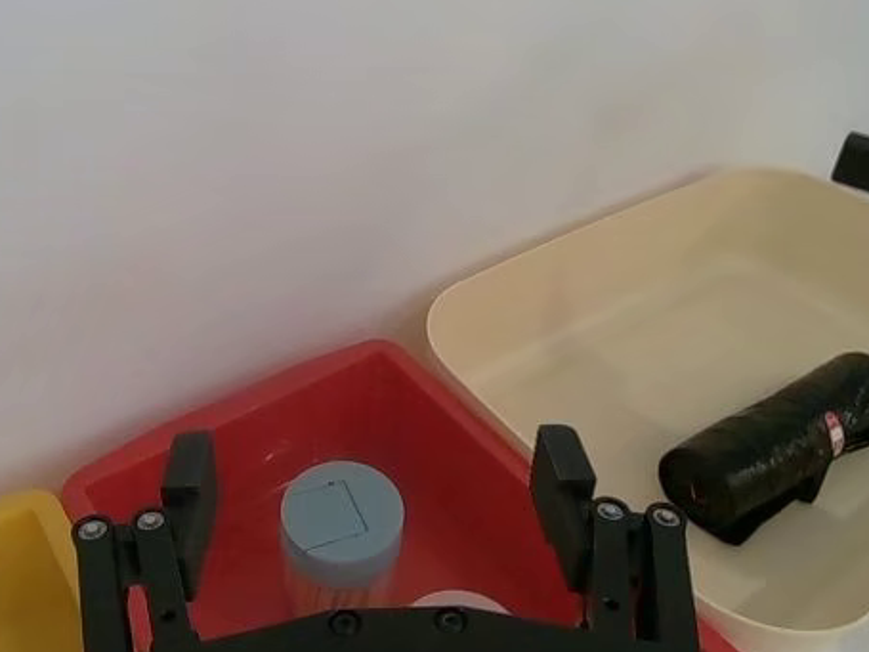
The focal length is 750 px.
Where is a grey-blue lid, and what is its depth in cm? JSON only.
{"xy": [340, 511], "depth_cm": 30.6}
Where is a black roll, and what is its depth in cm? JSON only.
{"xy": [761, 459], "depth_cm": 41.3}
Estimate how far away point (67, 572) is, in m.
0.30
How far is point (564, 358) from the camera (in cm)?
52.5
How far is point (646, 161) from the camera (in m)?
0.51
